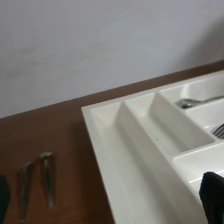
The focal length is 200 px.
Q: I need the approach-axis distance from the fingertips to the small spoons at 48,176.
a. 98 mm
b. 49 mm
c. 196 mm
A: c.
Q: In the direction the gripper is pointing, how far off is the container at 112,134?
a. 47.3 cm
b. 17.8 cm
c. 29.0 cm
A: c.
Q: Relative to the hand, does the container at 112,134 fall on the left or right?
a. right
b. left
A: a.
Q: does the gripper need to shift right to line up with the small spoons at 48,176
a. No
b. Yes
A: a.
